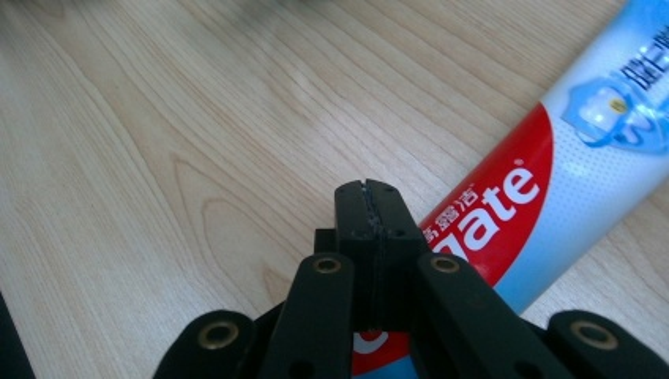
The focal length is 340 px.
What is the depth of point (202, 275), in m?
0.142
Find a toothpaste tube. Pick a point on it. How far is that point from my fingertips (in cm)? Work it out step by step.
Where the fingertips would meet: at (361, 209), depth ≈ 11.2 cm
Toothpaste tube: at (576, 165), depth ≈ 10.0 cm
Ahead = object depth - fingertip depth = 10.0 - 11.2 = -1.2 cm
Right of the fingertips ≈ 6.2 cm
Down from the fingertips ≈ -1.4 cm
Total distance = sqrt(ahead^2 + right^2 + down^2) = sqrt((-1.2)^2 + 6.2^2 + (-1.4)^2) = 6.5 cm
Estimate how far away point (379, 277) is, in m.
0.076
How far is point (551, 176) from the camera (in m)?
0.098
